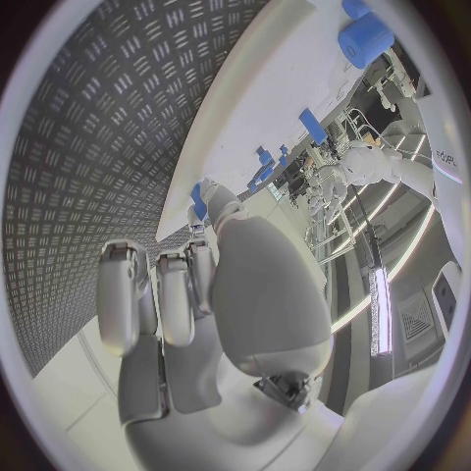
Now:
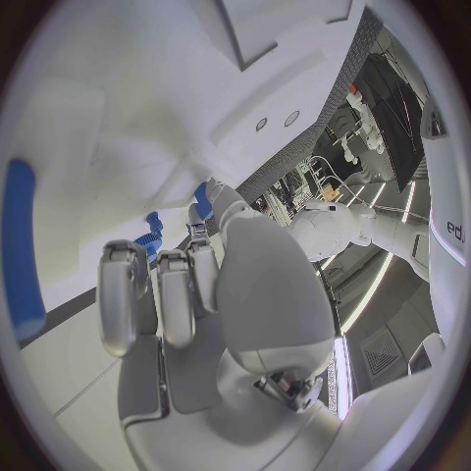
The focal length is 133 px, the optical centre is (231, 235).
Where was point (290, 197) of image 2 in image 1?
[333, 145]
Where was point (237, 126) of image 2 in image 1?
[321, 106]
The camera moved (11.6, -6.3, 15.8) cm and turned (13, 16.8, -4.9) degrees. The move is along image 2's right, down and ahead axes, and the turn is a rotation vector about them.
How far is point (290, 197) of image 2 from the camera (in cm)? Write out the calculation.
Same point in image 1: (333, 145)
Lens distortion: too large to triangulate
Depth by eye ≈ 71.9 cm
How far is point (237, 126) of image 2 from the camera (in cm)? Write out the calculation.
Same point in image 1: (321, 106)
Lens distortion: too large to triangulate
Depth by eye ≈ 9.3 cm
